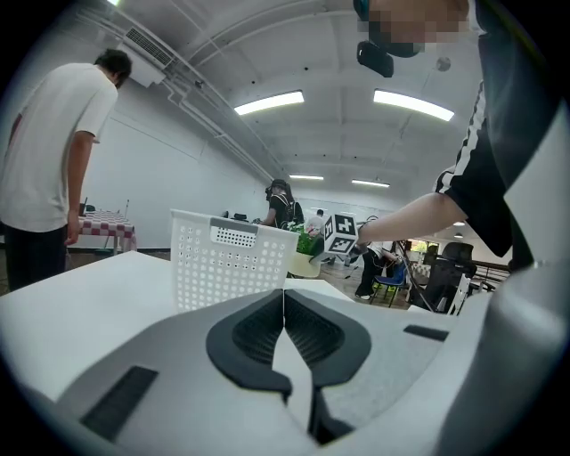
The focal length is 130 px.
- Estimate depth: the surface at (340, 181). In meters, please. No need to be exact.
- 5.0 m
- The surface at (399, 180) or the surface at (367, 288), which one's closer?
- the surface at (367, 288)
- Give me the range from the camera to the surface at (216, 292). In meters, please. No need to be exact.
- 0.2 m
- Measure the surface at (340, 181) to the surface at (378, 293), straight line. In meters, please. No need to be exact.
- 4.2 m
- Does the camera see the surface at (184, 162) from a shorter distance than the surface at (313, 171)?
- yes
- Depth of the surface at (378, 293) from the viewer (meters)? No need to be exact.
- 2.5 m
